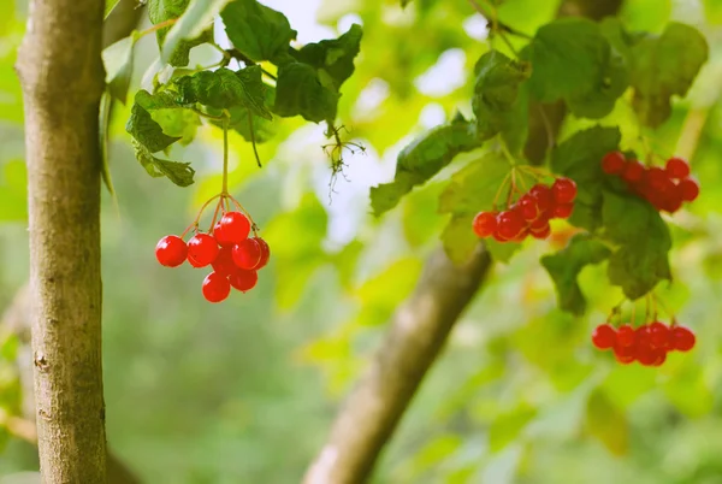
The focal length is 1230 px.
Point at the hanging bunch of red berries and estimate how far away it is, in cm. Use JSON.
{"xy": [219, 251], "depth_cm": 42.0}
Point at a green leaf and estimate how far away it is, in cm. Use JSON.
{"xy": [424, 161], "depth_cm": 44.4}
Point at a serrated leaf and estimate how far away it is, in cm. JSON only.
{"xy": [635, 243], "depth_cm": 47.0}
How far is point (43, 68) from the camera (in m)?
0.40
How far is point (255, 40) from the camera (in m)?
0.40
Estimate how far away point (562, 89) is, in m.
0.48
